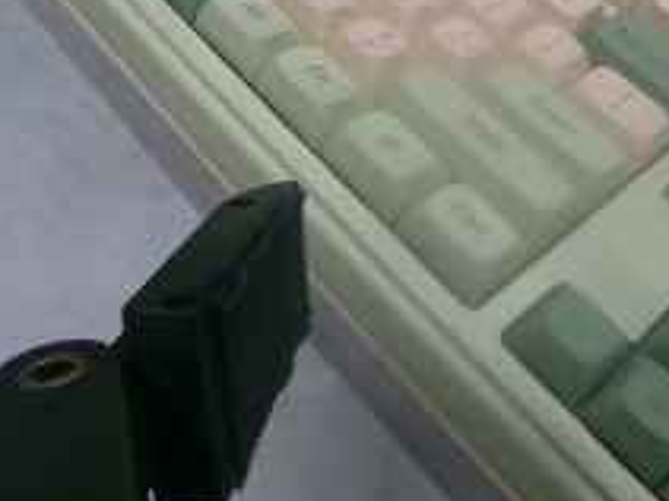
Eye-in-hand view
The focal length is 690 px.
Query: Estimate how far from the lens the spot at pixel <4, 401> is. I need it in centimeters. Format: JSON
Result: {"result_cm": 6.9}
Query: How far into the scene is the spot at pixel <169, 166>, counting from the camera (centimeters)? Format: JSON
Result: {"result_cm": 16.7}
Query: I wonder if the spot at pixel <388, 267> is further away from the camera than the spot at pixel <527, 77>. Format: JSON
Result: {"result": false}
